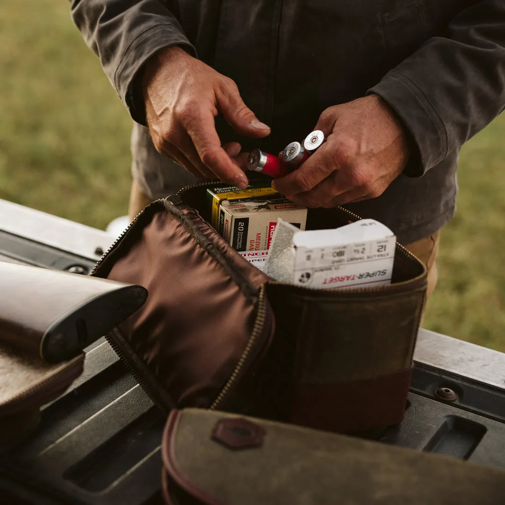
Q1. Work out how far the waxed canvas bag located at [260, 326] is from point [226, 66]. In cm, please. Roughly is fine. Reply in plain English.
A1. Straight-line distance, the waxed canvas bag located at [260, 326] to point [226, 66]: 46 centimetres.

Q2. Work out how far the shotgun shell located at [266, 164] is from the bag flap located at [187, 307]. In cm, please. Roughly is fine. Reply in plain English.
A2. Straight-line distance, the shotgun shell located at [266, 164] to the bag flap located at [187, 307]: 21 centimetres.

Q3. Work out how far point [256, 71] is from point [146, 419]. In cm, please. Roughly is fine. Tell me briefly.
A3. Straight-line distance, point [256, 71] to point [146, 419]: 49 centimetres.

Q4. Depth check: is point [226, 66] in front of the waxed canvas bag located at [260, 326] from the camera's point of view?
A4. No.

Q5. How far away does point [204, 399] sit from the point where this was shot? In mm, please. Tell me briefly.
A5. The camera sees point [204, 399] at a depth of 1021 millimetres.

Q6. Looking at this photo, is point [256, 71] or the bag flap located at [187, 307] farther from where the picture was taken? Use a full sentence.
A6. Comparing point [256, 71] with the bag flap located at [187, 307], the object at greater depth is point [256, 71].

